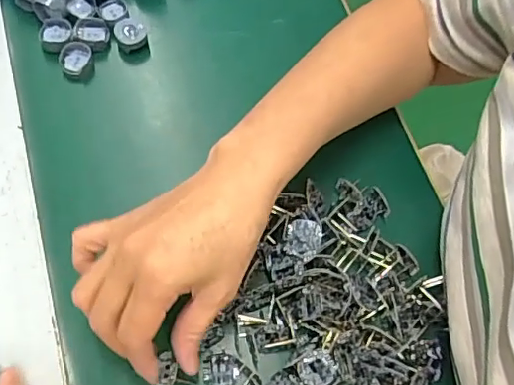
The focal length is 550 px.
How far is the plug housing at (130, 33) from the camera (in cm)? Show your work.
Opposite edges: (129, 17), (129, 54)
True span: about 3.2 cm
Span in pixels = 54 - 17 = 37 px
Distance = focal length * true span / span in pixels = 550 * 3.2 / 37 = 47.6 cm
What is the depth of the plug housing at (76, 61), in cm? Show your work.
Opposite edges: (76, 40), (76, 81)
True span: about 3.4 cm
Span in pixels = 81 - 40 = 41 px
Distance = focal length * true span / span in pixels = 550 * 3.4 / 41 = 45.6 cm
